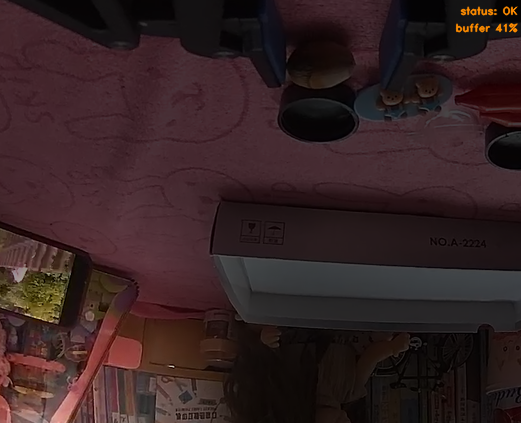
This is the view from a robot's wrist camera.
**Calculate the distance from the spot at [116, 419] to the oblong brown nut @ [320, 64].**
619 mm.

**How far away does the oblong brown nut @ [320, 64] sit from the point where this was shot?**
160 mm.

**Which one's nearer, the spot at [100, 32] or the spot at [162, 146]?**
The spot at [100, 32].

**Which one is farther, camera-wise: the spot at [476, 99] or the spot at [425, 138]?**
The spot at [425, 138].

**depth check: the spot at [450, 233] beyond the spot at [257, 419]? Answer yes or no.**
No.

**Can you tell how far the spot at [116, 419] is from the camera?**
615 mm.

